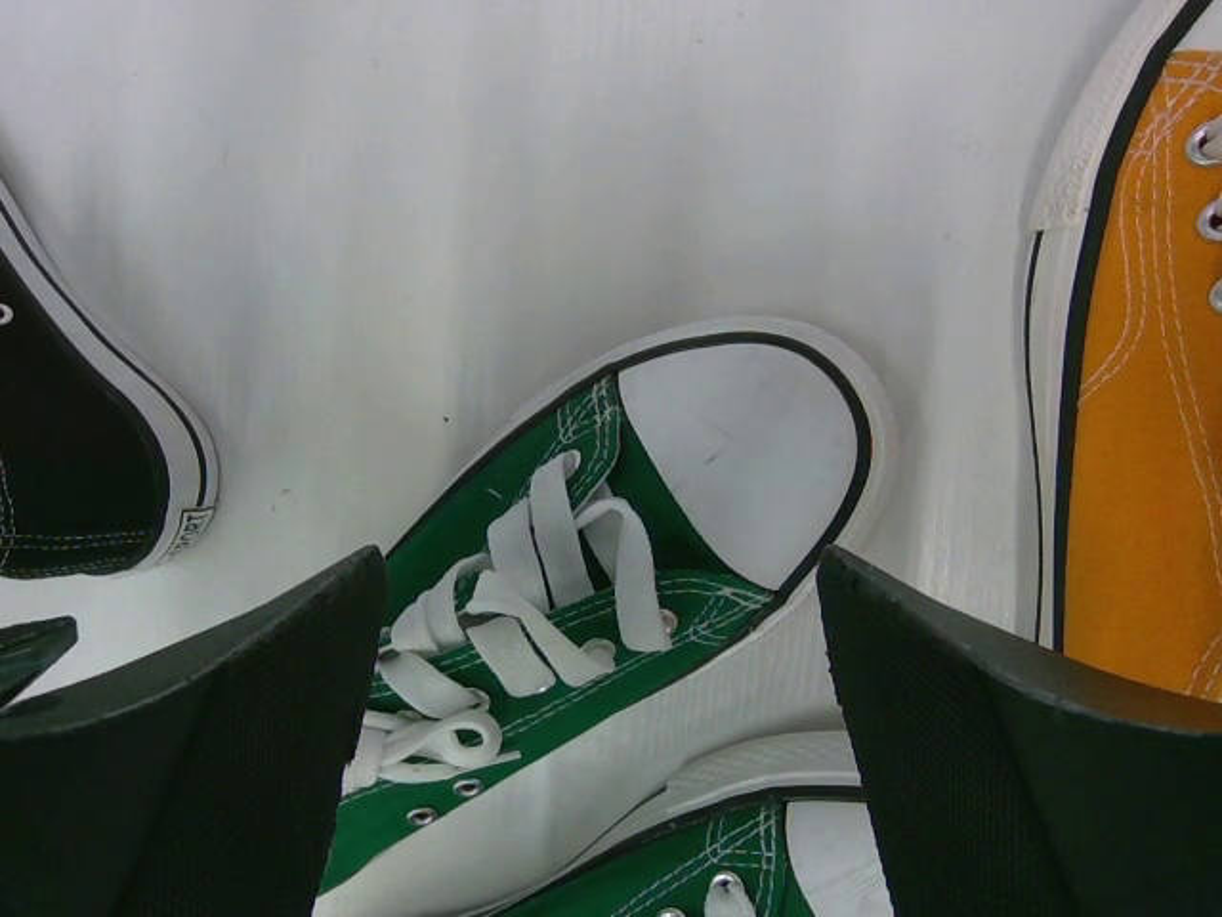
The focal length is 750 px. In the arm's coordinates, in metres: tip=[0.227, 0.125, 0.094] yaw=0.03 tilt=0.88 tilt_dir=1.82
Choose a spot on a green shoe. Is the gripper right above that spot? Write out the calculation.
Green shoe: at (604, 612)
Where the gripper would land: (631, 544)
Offset right in the picture ~ -0.008 m
Offset up in the picture ~ -0.017 m
Picture right, in the arm's axes = (cos(yaw), sin(yaw)) = (cos(0.03), sin(0.03)) = (1.000, 0.030)
Picture up, in the arm's axes = (-sin(yaw), cos(yaw)) = (-0.030, 1.000)
Move = offset right * picture right + offset up * picture up = -0.008 * (1.000, 0.030) + (-0.017) * (-0.030, 1.000) = (-0.007, -0.017) m
Goal = tip + move = (0.227, 0.125) + (-0.007, -0.017) = (0.220, 0.108) m
Length of the move = sqrt((-0.007)**2 + (-0.017)**2) = 0.018 m
Lined up (within 0.02 m)? 0.018 < 0.02, so yes
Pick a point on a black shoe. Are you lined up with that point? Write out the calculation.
Black shoe: at (107, 463)
Where the gripper would land: (631, 544)
Offset right in the picture ~ -0.183 m
Offset up in the picture ~ 0.020 m
Picture right, in the arm's axes = (cos(yaw), sin(yaw)) = (cos(0.03), sin(0.03)) = (1.000, 0.030)
Picture up, in the arm's axes = (-sin(yaw), cos(yaw)) = (-0.030, 1.000)
Move = offset right * picture right + offset up * picture up = -0.183 * (1.000, 0.030) + 0.020 * (-0.030, 1.000) = (-0.184, 0.015) m
Goal = tip + move = (0.227, 0.125) + (-0.184, 0.015) = (0.043, 0.140) m
Length of the move = sqrt((-0.184)**2 + 0.015**2) = 0.185 m
Lined up (within 0.02 m)? 0.185 >= 0.02, so no
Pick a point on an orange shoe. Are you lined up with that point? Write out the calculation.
Orange shoe: at (1127, 256)
Where the gripper would land: (631, 544)
Offset right in the picture ~ 0.113 m
Offset up in the picture ~ 0.068 m
Picture right, in the arm's axes = (cos(yaw), sin(yaw)) = (cos(0.03), sin(0.03)) = (1.000, 0.030)
Picture up, in the arm's axes = (-sin(yaw), cos(yaw)) = (-0.030, 1.000)
Move = offset right * picture right + offset up * picture up = 0.113 * (1.000, 0.030) + 0.068 * (-0.030, 1.000) = (0.111, 0.071) m
Goal = tip + move = (0.227, 0.125) + (0.111, 0.071) = (0.338, 0.196) m
Length of the move = sqrt(0.111**2 + 0.071**2) = 0.132 m
Lined up (within 0.02 m)? 0.132 >= 0.02, so no
